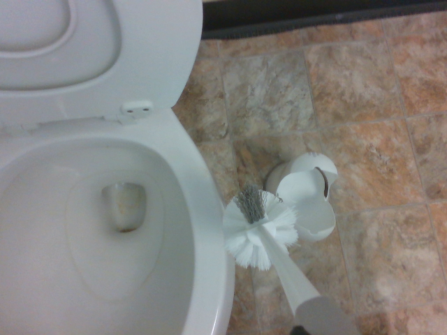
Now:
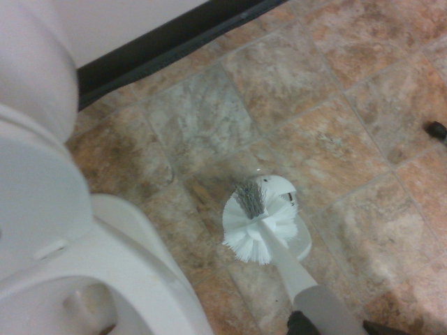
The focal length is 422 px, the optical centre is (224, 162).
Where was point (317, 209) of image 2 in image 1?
[345, 211]
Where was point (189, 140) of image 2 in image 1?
[251, 108]
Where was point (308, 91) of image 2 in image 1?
[374, 105]
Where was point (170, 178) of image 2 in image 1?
[223, 134]
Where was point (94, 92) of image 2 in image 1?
hidden
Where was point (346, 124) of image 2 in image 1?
[398, 146]
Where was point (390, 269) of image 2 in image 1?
[393, 291]
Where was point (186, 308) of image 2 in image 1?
[224, 209]
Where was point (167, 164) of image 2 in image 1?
[225, 121]
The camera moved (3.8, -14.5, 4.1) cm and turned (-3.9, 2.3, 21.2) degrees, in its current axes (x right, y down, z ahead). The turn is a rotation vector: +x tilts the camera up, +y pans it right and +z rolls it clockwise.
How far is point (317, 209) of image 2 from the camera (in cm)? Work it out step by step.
Same point in image 1: (345, 211)
Lens distortion: small
Corrected for the turn = (345, 211) rotated by (3.9, -2.3, -21.2) degrees = (331, 139)
Shift in y = 139 − 209 = -70 px
Pixels from centre = 139 − 162 = -23 px
Depth = (focal length × move down − pixels from centre × move ahead) ÷ shift = (422 × (-14.5) − (-23) × 4.1) ÷ (-70) = (-6119 − (-94.3)) ÷ (-70) = -6024.7 ÷ (-70) = 86.1 cm
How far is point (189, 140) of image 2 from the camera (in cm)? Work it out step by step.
Same point in image 1: (251, 108)
Lens distortion: small
Corrected for the turn = (251, 108) rotated by (3.9, -2.3, -21.2) degrees = (208, 76)
Shift in y = 76 − 140 = -64 px
Pixels from centre = 76 − 162 = -86 px
Depth = (focal length × move down − pixels from centre × move ahead) ÷ shift = (422 × (-14.5) − (-86) × 4.1) ÷ (-64) = (-6119 − (-352.6)) ÷ (-64) = -5766.4 ÷ (-64) = 90.1 cm
